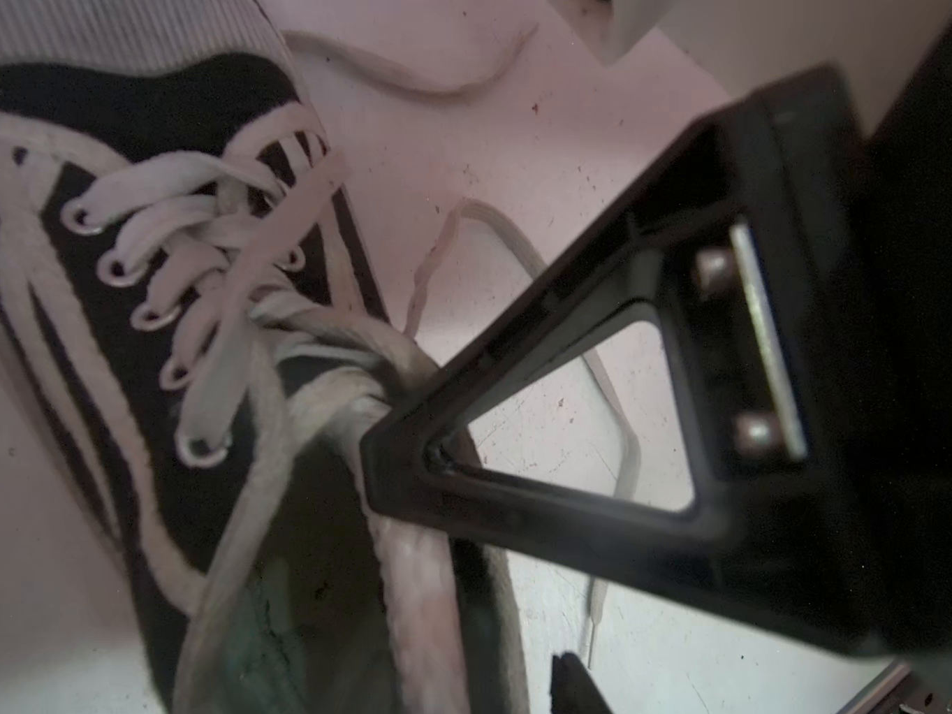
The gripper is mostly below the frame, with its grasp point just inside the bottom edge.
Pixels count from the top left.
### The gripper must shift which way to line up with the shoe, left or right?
left

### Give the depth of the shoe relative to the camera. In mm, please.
I'd estimate 114 mm.

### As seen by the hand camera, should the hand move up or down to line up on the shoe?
Up, in the image.

